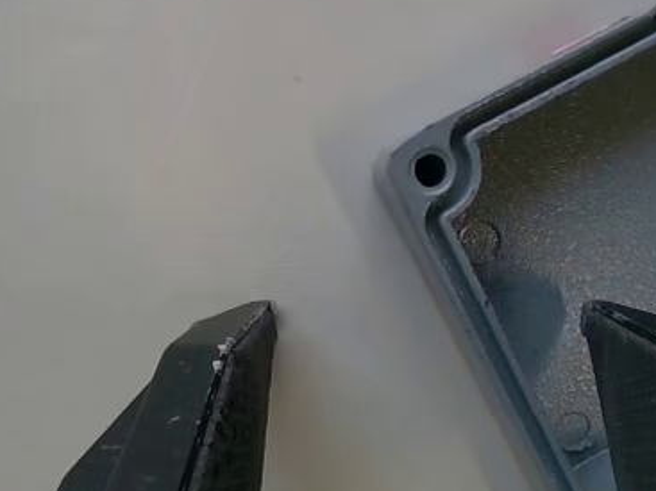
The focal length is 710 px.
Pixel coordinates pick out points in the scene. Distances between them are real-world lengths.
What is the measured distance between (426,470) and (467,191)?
43 millimetres

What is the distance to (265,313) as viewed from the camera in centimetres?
8.8

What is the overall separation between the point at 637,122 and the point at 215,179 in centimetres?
6.4

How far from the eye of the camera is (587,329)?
3.56 inches

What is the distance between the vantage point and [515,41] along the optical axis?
0.104m

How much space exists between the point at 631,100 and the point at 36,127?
0.283 feet

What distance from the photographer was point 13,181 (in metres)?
0.099

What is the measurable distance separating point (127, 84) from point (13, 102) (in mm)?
15

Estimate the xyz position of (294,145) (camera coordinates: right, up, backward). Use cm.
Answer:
(-0.5, 1.4, -10.3)

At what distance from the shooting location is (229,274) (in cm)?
10.3

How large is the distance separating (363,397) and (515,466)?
0.087 ft

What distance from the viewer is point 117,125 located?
10.0cm

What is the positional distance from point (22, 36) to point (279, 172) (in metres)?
0.039

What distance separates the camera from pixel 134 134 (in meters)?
0.101

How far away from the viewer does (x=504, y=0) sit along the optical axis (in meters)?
0.104

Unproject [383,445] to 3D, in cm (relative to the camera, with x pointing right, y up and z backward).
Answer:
(0.8, -3.0, -10.5)

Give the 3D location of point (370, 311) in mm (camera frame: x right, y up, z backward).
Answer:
(6, -10, -104)

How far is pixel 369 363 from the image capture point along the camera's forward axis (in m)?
0.105
